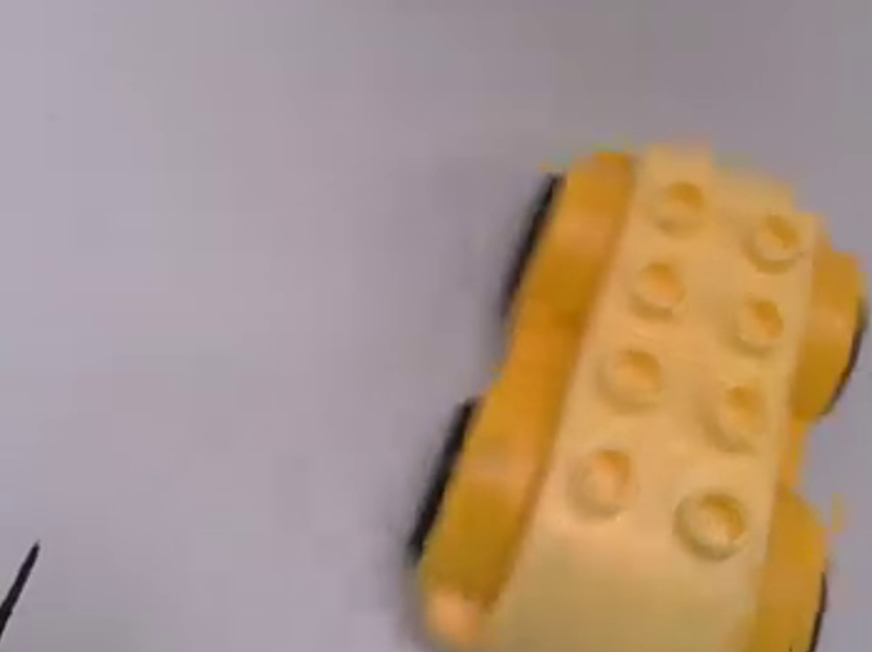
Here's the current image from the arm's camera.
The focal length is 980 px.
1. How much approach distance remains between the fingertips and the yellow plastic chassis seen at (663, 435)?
4.0 centimetres.
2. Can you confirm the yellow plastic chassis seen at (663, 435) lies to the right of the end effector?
Yes.
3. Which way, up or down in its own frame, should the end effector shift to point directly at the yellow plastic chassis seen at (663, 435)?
Down.
